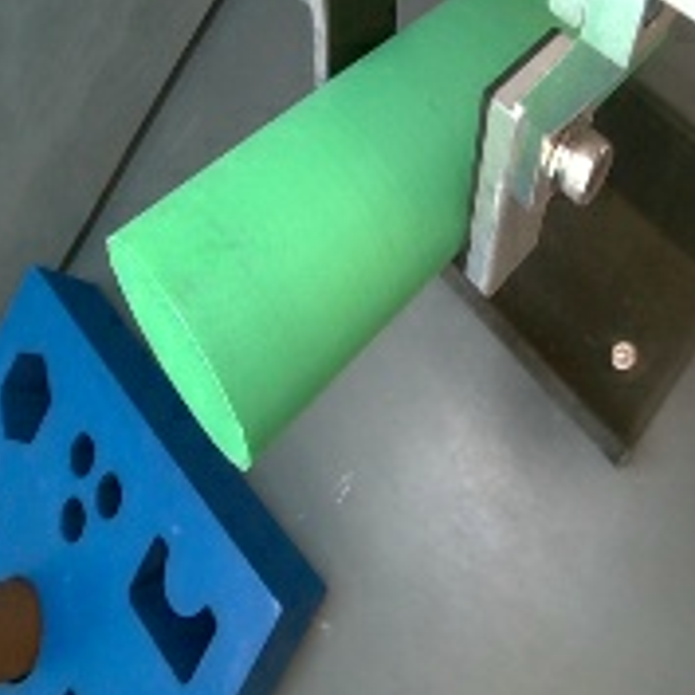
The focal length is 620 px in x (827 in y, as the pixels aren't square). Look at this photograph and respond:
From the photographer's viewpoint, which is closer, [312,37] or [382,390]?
[382,390]

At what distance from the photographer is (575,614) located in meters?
0.285

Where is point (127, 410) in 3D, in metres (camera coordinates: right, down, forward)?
(-0.119, 0.025, 0.341)

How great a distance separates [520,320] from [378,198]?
0.194 m

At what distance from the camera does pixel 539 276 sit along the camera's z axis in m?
0.299

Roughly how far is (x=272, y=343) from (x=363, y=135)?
0.133 ft

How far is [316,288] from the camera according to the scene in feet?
0.382

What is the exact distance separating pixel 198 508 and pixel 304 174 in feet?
0.733

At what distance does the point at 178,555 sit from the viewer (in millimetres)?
318

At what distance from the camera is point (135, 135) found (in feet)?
1.378

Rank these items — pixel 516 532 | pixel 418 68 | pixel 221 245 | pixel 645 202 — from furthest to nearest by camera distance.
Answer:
pixel 516 532
pixel 645 202
pixel 418 68
pixel 221 245

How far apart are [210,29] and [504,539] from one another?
307 mm

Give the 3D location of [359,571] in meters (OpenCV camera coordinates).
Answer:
(0.007, 0.088, 0.331)

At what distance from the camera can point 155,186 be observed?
1.363 feet

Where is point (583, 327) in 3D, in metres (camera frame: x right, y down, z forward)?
(0.113, -0.007, 0.288)

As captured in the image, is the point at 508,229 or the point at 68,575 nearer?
the point at 508,229

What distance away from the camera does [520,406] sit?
304mm

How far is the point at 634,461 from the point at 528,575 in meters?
0.064

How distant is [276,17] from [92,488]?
0.240m

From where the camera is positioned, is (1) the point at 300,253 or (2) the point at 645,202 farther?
(2) the point at 645,202

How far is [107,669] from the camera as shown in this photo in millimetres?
329

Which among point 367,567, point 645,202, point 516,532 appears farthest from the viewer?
point 367,567

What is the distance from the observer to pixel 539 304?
0.298 metres
